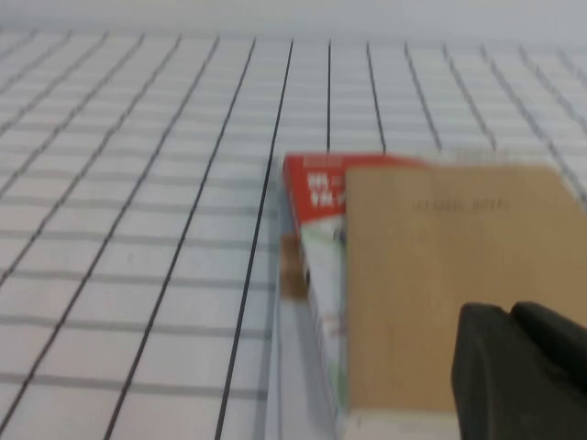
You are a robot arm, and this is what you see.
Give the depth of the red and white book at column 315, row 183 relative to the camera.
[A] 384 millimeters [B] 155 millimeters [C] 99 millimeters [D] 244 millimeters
A

